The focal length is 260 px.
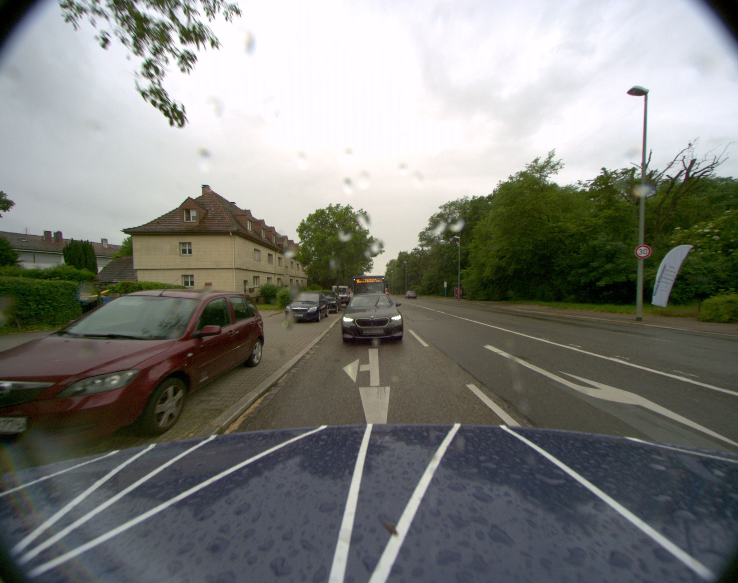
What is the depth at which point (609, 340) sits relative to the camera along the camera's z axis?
315 inches

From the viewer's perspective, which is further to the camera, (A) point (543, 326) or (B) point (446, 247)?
(B) point (446, 247)

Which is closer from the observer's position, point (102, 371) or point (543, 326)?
point (102, 371)

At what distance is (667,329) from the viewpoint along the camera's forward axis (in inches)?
403

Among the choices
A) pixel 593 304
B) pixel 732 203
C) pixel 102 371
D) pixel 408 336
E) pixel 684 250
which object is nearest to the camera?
pixel 102 371

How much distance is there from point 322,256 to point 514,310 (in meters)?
16.5

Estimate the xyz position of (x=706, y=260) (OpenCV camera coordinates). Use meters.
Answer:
(18.65, -1.89, 14.38)

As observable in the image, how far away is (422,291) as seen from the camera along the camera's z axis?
6890cm

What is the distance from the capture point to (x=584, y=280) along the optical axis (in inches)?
754

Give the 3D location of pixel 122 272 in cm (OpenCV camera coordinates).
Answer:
(-2316, -203, 2415)

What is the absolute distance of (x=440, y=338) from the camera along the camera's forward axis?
8.69 meters

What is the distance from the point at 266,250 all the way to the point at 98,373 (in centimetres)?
2729

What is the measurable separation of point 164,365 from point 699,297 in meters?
23.1

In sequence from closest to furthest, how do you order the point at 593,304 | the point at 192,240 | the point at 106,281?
the point at 593,304 → the point at 192,240 → the point at 106,281

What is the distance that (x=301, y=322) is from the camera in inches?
488

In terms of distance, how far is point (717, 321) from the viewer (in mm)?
10705

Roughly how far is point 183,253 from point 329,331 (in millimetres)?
18223

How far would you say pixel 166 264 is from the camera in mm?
20952

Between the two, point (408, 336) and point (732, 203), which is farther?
point (732, 203)

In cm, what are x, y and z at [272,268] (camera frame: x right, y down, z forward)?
(-1120, -296, 2946)

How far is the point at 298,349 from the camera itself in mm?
7536

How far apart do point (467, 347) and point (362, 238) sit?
16081mm

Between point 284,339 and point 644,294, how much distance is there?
23.8 meters
